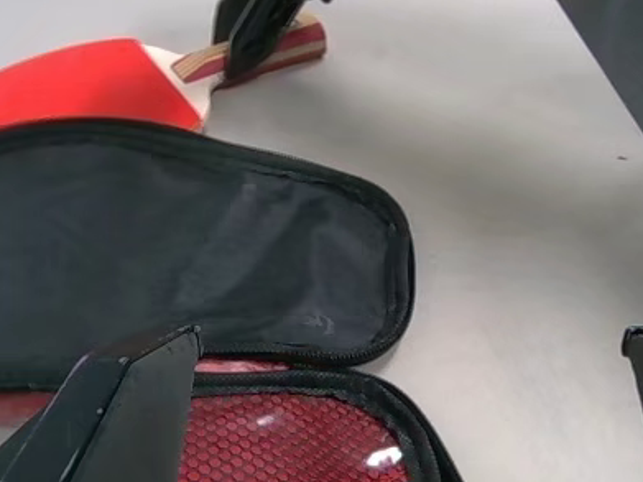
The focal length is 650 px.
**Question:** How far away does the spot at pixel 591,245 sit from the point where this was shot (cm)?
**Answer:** 28.7 cm.

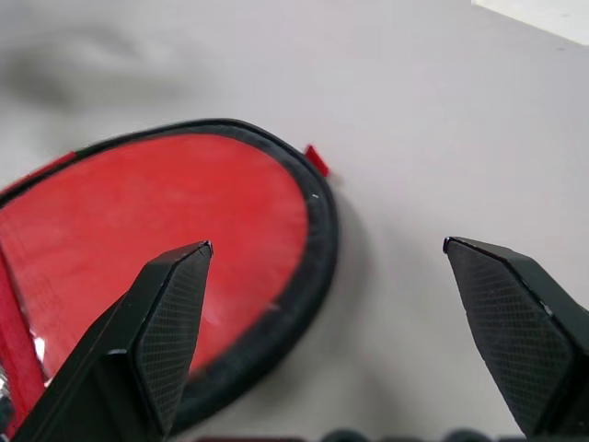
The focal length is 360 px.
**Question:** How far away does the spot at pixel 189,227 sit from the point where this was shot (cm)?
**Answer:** 18.6 cm.

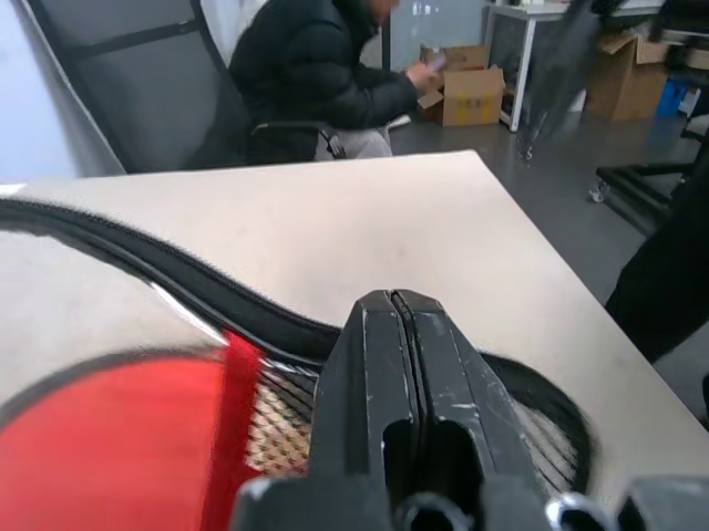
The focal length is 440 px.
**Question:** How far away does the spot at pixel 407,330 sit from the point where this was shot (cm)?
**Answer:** 7.7 cm.

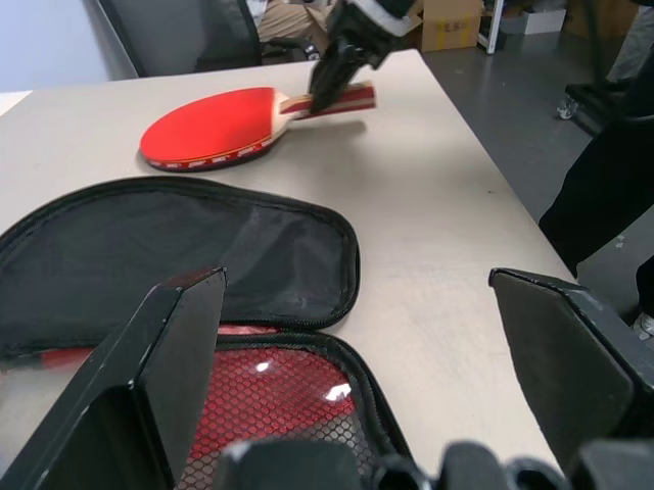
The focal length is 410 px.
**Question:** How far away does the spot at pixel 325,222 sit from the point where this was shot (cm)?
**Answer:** 30.9 cm.

